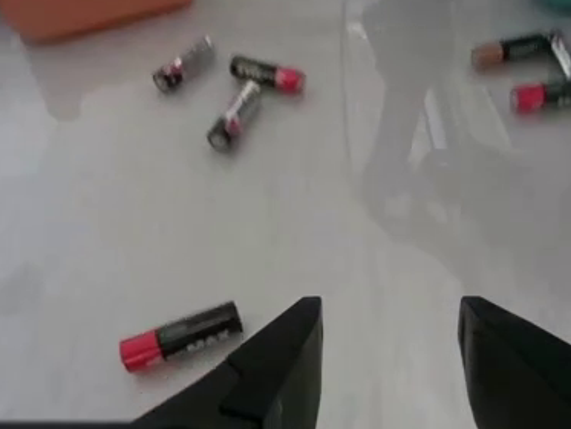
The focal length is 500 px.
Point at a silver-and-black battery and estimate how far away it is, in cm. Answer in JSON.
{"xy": [227, 129], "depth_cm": 28.1}
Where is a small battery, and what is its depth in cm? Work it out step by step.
Location: (204, 328)
Edge pixels: (121, 358), (238, 317)
Size in pixels = sqrt((238 - 121)**2 + (358 - 317)**2) = 124 px
True size ~ 4.9 cm
Depth = focal length * true size / size in pixels = 500 * 4.9 / 124 = 19.8 cm
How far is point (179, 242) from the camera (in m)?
0.247
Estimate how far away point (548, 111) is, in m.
0.299
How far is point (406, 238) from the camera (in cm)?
24.4
